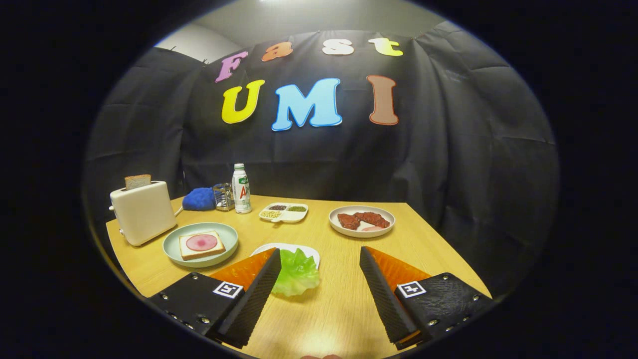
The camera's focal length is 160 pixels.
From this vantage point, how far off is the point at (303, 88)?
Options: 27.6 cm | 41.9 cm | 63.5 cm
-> 63.5 cm
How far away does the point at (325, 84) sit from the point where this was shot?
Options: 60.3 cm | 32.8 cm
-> 60.3 cm
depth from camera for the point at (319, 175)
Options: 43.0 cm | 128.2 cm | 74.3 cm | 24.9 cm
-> 74.3 cm
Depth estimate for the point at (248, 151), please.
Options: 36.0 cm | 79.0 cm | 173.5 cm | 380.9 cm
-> 79.0 cm
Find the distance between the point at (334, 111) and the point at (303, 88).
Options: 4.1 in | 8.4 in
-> 8.4 in
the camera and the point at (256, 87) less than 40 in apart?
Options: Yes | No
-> Yes
